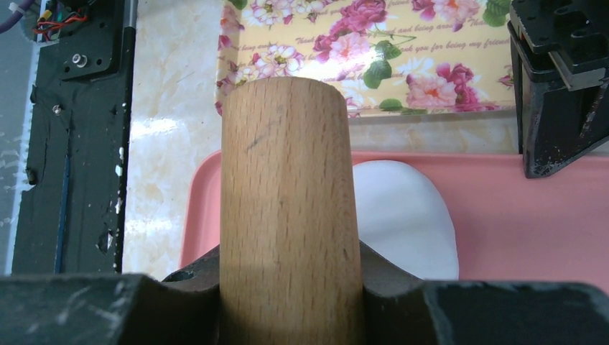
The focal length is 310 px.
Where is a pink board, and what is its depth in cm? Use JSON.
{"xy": [531, 223], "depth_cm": 18.6}
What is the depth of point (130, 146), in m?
0.28
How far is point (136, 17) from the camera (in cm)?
31.0
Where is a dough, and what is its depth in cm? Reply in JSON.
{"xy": [404, 223], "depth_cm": 20.2}
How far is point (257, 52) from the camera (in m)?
0.26
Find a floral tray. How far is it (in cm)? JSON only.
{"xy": [411, 55], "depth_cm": 22.1}
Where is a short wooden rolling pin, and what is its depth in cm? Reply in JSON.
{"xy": [290, 271], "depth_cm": 6.2}
